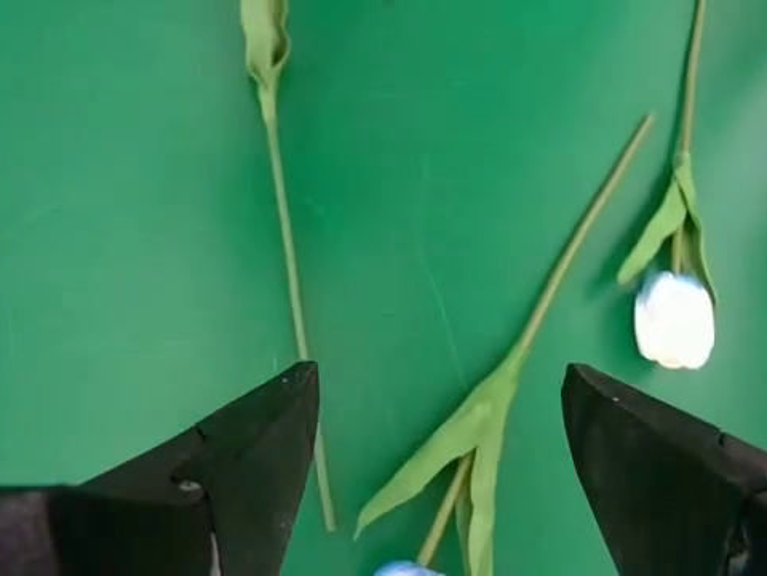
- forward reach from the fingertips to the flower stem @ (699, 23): 31 centimetres.
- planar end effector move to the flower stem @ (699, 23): Right: 20 centimetres, then up: 11 centimetres.
